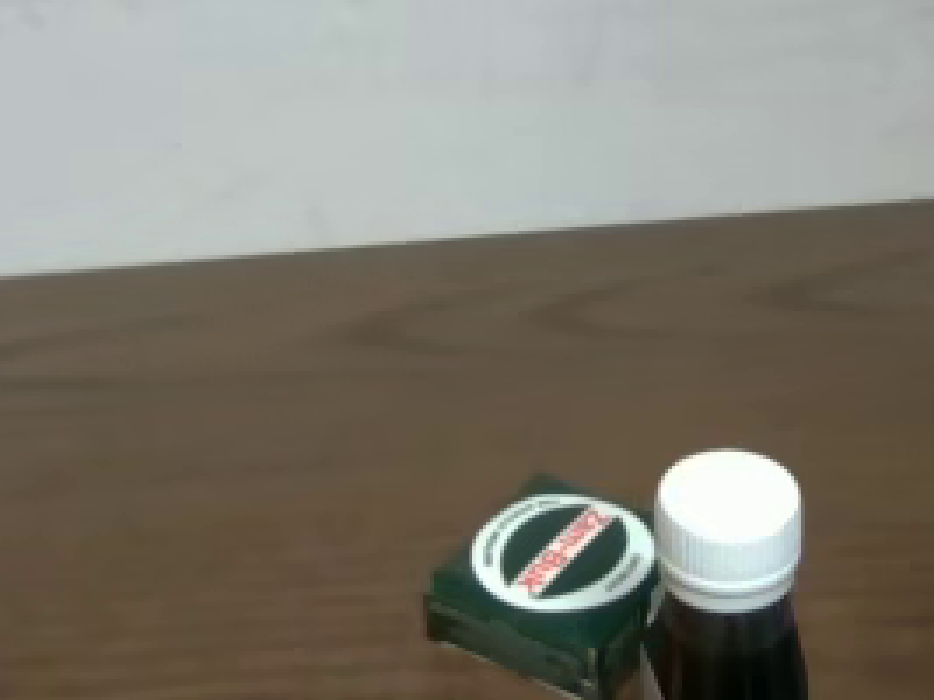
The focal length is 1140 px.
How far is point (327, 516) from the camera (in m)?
0.412
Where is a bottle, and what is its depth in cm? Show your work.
Location: (718, 659)
Edge pixels: (641, 687), (806, 687)
Size in the image = 806 - 641 = 165 px
True size ≈ 3.6 cm
Distance = focal length · true size / size in the image = 1140 · 3.6 / 165 = 24.9 cm
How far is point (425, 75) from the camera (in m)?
0.559
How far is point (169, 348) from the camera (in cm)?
52.6
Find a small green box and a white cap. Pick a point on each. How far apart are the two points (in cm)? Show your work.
Small green box: at (540, 593), depth ≈ 33.5 cm
White cap: at (725, 505), depth ≈ 22.6 cm
Gap in the image plane ≈ 5.9 cm
Depth gap = 33.5 - 22.6 = 10.9 cm
Distance = √(gap in the image plane² + depth gap²) = √(5.9² + 10.9²) = 12.4 cm
